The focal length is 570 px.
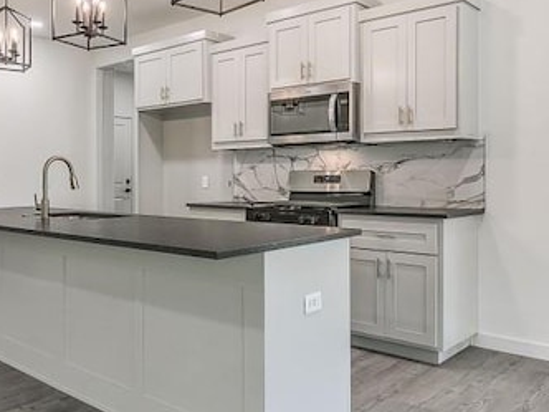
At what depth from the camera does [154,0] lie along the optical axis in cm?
526

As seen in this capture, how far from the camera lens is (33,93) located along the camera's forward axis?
6.35 metres

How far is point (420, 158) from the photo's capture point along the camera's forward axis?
430cm

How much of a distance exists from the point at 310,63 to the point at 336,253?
221 cm

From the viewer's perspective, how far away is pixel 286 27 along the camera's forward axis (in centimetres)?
448

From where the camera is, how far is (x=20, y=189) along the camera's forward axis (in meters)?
6.30

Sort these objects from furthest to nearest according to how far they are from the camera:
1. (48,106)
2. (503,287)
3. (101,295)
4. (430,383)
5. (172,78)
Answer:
(48,106) > (172,78) > (503,287) > (430,383) > (101,295)

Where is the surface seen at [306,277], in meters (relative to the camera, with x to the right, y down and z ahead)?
(0.13, 0.29, 2.38)

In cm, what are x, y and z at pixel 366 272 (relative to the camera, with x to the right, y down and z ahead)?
(60, 44, 392)

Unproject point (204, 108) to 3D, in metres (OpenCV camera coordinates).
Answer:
(-0.73, -1.00, 5.69)

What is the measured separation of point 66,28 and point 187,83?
1.69m

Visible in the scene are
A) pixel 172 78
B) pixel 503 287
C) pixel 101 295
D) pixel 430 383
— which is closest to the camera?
pixel 101 295

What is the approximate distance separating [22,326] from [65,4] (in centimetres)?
323

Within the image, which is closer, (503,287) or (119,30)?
(503,287)

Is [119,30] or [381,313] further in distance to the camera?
[119,30]

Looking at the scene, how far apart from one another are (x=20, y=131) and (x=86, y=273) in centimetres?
410

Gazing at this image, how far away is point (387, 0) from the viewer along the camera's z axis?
440 centimetres

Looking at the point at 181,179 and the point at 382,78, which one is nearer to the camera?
the point at 382,78

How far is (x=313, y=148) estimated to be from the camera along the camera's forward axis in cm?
491

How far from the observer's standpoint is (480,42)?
4.02m

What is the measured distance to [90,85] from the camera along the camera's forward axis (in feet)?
22.8

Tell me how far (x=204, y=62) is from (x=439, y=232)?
108 inches

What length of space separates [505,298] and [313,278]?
2.12 metres
